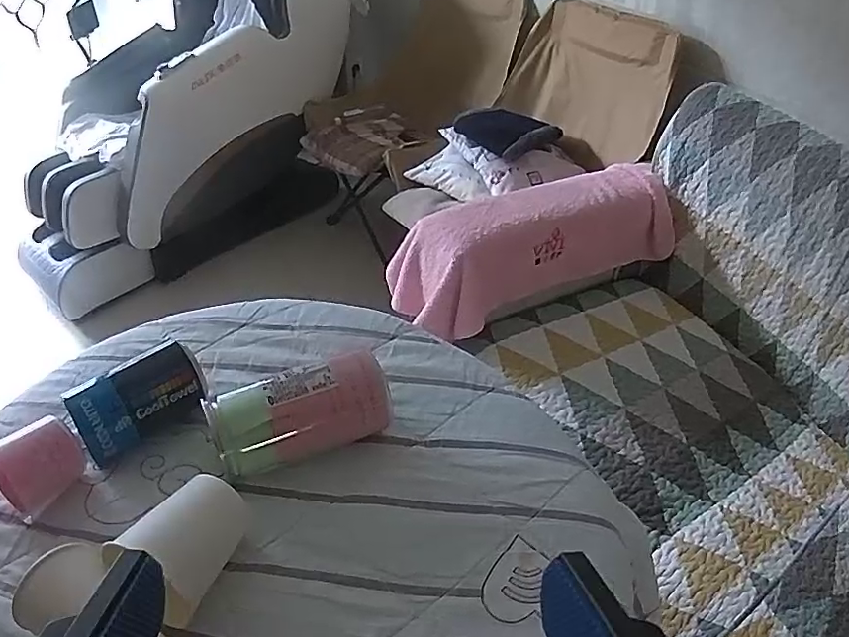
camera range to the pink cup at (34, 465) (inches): 16
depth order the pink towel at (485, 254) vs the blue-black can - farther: pink towel
